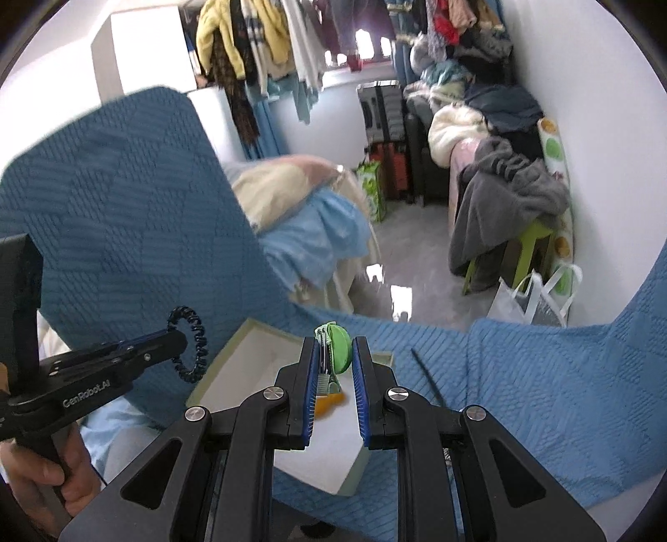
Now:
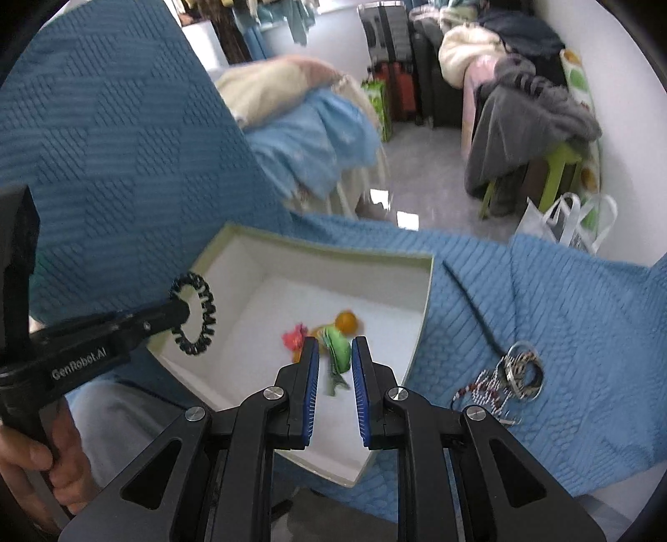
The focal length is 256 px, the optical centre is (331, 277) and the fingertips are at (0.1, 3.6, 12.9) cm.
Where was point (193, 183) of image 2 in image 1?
[222, 282]
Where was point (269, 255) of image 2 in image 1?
[279, 345]
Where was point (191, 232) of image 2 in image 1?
[219, 323]
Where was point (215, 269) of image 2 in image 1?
[233, 358]
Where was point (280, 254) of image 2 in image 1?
[285, 345]
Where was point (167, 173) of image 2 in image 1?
[203, 274]
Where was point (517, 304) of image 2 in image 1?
[469, 378]
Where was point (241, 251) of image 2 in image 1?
[255, 340]
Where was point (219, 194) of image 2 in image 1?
[241, 292]
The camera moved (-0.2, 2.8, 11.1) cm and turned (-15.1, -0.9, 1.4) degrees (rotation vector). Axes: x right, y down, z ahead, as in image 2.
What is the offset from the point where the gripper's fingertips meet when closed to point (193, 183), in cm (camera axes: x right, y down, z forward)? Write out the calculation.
Same point in image 1: (222, 282)
Lens distortion: too large to triangulate
Depth: about 26.1 cm
Right of the camera: about -16.5 cm
Down from the camera: about -11.3 cm
Offset = (right, down, depth) - fingertips = (-16.5, -11.3, 26.1) - (0.1, 3.6, 12.9) = (-16.6, -14.9, 13.2) cm
Between the fingers? no
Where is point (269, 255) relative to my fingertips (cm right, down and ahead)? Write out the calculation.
Same point in image 1: (279, 345)
Lens distortion: too large to triangulate
Depth: about 30.0 cm
Right of the camera = (x - centre x) * depth / focal length = (269 - 331) * 30.0 / 256 = -7.3 cm
Down from the camera = (y - centre y) * depth / focal length = (255 - 277) * 30.0 / 256 = -2.6 cm
Offset = (right, down, depth) - fingertips = (-7.3, -2.6, 30.0) - (0.1, 3.6, 12.9) = (-7.4, -6.2, 17.1) cm
Between the fingers? no
